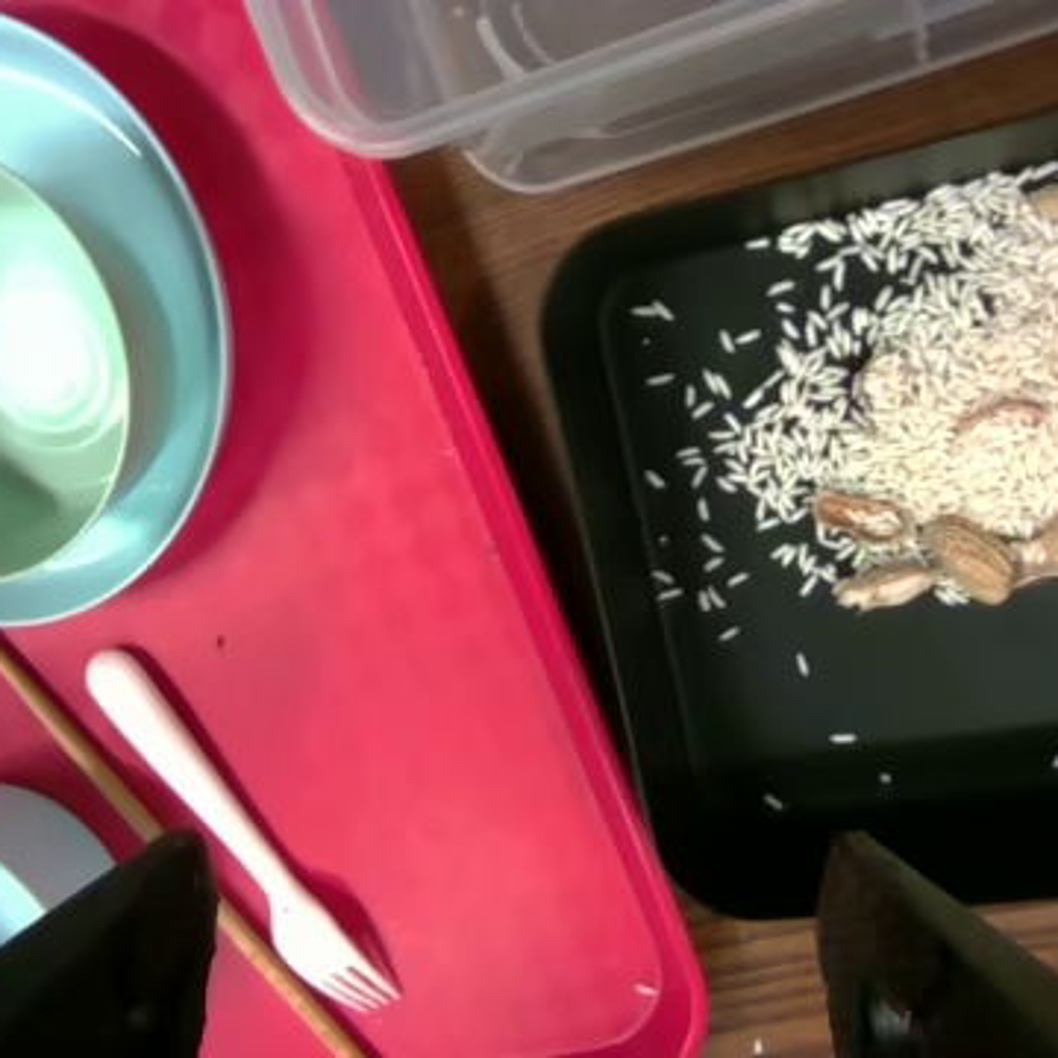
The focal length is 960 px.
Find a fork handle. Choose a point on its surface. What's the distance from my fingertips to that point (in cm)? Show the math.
Where the fingertips would meet: pixel (512, 876), depth ≈ 9.5 cm
Fork handle: pixel (127, 695), depth ≈ 31.9 cm
Forward = object depth − fingertip depth = 31.9 − 9.5 = 22.4 cm
Right of the fingertips ≈ -12.9 cm
Down from the fingertips ≈ 2.2 cm
Straight-line distance = √(forward² + right² + down²) = √(22.4² + (-12.9)² + 2.2²) = 25.9 cm
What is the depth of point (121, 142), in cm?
26.3
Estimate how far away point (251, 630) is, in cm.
31.2
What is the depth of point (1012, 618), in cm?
25.9
